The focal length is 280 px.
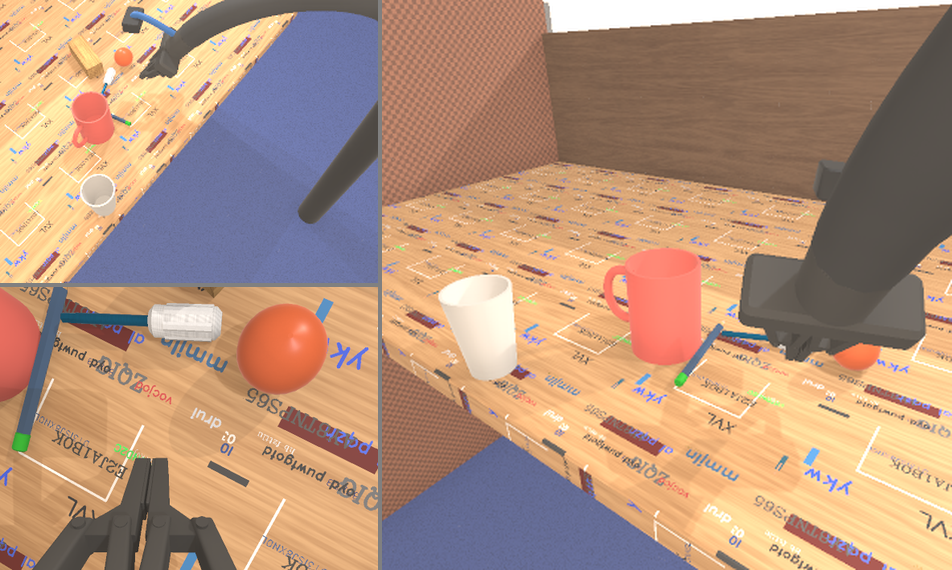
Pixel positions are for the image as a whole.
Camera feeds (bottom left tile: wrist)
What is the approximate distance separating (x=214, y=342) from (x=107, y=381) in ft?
0.244

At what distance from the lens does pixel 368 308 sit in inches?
6.91

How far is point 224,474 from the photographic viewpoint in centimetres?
18.0

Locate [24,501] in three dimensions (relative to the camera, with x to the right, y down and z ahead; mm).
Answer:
(-115, 51, 193)

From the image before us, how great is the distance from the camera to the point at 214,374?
0.183 m

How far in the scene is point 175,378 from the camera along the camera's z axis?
0.609 ft

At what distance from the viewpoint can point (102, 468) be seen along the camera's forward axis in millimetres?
188

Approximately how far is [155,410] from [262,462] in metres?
0.076

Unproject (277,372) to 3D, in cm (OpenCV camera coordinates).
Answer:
(4.3, -2.7, 14.0)

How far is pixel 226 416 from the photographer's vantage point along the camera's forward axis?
181 millimetres

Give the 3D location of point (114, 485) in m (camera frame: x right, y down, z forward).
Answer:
(-0.050, 0.038, 0.187)

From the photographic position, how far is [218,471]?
0.180 metres

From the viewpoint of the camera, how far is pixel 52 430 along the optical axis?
0.634ft

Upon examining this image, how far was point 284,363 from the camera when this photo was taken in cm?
13.7
